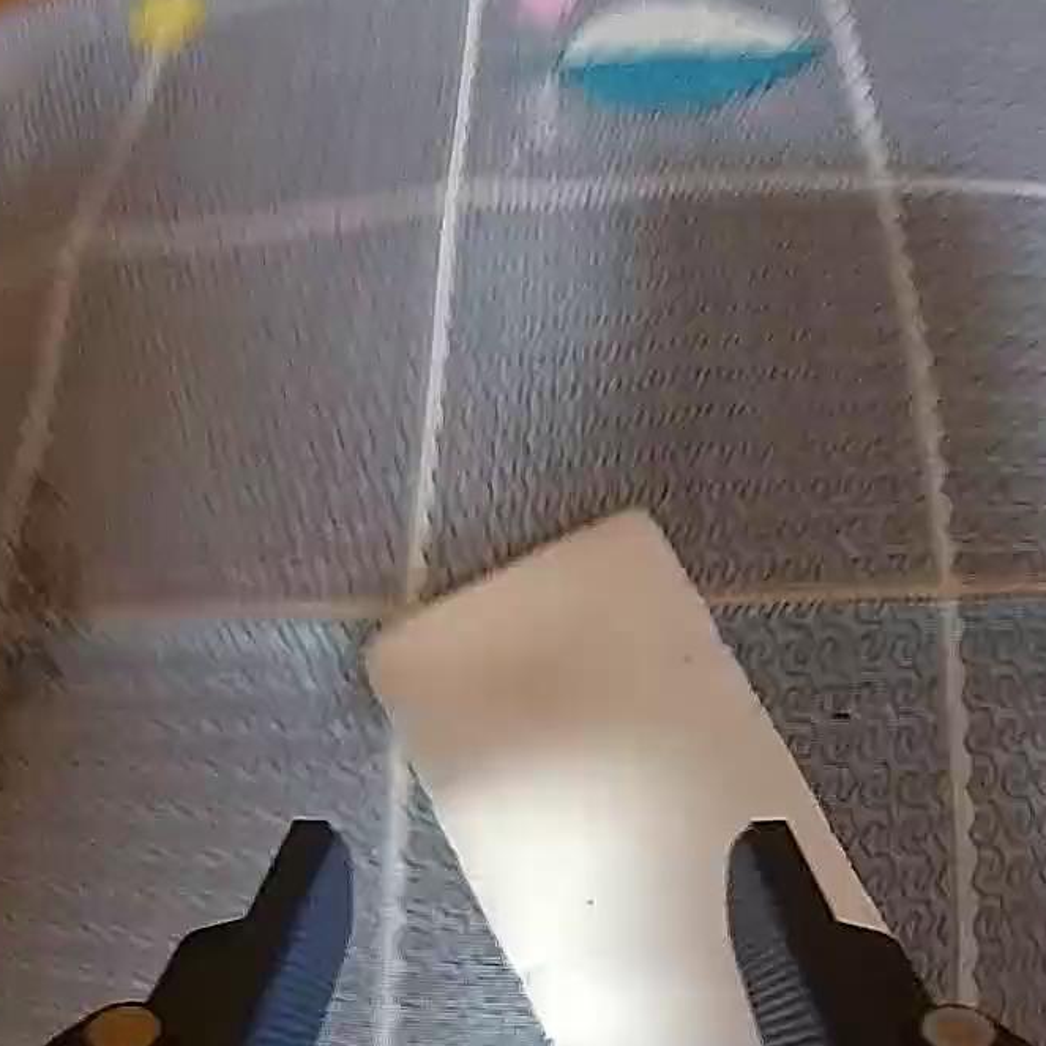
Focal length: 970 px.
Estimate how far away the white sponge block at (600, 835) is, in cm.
16.2
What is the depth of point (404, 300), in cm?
21.6
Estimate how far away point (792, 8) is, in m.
0.236
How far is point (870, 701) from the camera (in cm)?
17.2
